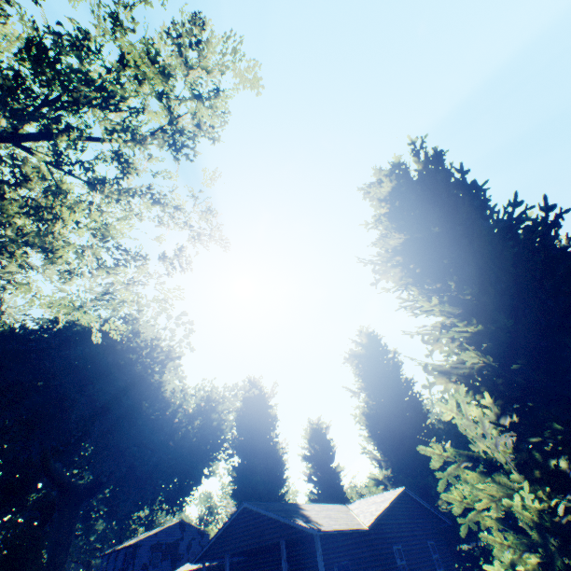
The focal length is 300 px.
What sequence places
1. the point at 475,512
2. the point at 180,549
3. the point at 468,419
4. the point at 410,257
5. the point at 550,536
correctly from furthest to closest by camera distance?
1. the point at 180,549
2. the point at 410,257
3. the point at 475,512
4. the point at 468,419
5. the point at 550,536

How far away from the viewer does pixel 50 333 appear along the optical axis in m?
27.3

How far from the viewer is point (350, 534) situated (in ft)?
60.8

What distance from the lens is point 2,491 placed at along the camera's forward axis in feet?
93.6

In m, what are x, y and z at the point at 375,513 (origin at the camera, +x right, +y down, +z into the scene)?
(5.71, 14.43, 18.61)

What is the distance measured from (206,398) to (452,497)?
26.2 m

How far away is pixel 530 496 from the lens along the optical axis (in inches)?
191

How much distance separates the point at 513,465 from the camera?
5988 mm

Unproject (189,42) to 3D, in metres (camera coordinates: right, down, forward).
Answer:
(-2.23, -5.68, 7.08)

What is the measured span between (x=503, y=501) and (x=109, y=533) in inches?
3139

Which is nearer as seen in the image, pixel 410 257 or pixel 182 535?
pixel 410 257

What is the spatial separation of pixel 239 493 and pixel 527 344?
28.7 m

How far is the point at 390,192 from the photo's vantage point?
11.2 meters

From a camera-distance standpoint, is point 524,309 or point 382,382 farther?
point 382,382

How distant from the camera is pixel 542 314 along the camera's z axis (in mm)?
6506

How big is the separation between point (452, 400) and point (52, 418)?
3003 cm

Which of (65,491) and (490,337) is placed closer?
(490,337)

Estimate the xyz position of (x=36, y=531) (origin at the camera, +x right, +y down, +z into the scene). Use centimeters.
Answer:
(-1751, 1734, 2106)

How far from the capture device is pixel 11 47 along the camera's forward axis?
23.1ft

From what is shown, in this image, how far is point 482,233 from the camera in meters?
7.83

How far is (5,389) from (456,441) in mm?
88510

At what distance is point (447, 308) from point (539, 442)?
3.32m

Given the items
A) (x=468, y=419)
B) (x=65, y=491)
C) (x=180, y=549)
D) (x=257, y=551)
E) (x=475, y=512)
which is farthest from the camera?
(x=180, y=549)
